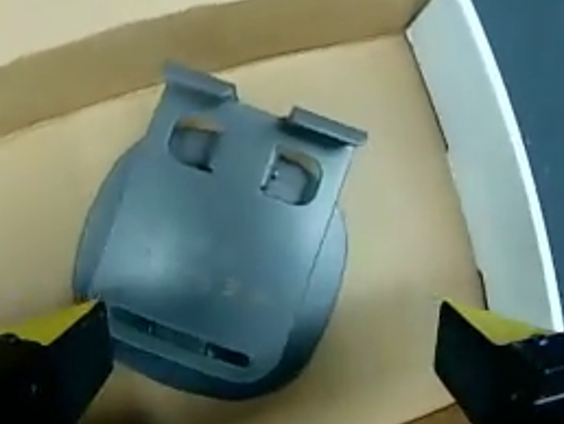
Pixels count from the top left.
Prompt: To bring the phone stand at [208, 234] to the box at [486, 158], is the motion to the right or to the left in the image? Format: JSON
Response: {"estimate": "right"}

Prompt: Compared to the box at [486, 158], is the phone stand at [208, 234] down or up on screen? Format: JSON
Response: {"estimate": "down"}

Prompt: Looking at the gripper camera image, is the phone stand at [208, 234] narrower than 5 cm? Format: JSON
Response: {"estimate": false}

